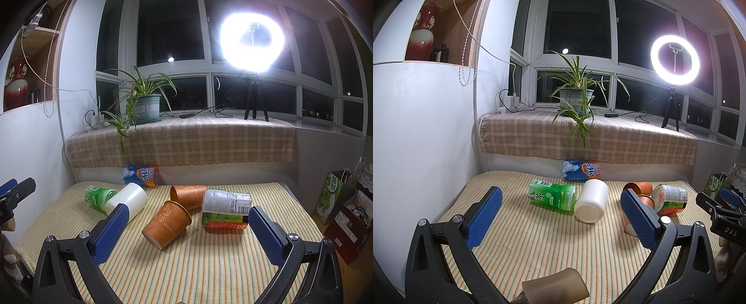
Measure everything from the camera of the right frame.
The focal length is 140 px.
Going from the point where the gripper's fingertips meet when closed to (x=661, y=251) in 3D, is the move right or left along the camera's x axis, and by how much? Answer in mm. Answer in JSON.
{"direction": "right", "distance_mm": 47}

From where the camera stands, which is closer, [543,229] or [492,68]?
[543,229]

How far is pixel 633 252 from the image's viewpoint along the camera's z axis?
0.700ft

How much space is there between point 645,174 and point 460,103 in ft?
2.41

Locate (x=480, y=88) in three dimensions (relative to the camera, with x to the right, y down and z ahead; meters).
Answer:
(-0.310, -0.232, 0.466)

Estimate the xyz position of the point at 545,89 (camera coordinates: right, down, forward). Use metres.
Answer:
(-0.130, -0.514, 1.194)

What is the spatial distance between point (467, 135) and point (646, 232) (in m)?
0.55

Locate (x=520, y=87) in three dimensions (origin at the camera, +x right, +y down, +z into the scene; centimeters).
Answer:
(-32.9, -50.5, 110.4)

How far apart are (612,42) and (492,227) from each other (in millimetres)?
1435

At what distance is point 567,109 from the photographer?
395 millimetres

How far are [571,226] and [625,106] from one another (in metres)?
1.18

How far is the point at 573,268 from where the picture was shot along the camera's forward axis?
0.19 metres

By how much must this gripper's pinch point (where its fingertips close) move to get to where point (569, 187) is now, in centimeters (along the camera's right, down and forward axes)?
(2.4, 6.0, 20.8)

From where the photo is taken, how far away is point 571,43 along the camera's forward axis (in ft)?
3.32

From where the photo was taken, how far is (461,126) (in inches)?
15.98

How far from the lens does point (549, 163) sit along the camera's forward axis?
1.678 ft

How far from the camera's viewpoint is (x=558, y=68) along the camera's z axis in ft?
3.52

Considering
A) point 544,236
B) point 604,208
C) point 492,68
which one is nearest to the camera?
point 544,236

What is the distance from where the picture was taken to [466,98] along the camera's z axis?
16.04 inches

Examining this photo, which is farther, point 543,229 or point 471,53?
point 471,53

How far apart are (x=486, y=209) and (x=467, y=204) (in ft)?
1.06

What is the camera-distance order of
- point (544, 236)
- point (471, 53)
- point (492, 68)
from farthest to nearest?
point (492, 68)
point (471, 53)
point (544, 236)

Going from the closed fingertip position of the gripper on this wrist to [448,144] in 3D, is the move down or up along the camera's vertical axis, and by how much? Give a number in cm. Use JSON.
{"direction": "up", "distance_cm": 4.6}

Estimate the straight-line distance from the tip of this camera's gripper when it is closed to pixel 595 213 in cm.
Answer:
20.1

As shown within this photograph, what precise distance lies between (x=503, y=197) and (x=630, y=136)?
449 millimetres

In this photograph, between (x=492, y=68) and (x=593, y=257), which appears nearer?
(x=593, y=257)

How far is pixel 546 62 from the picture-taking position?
1.06 meters
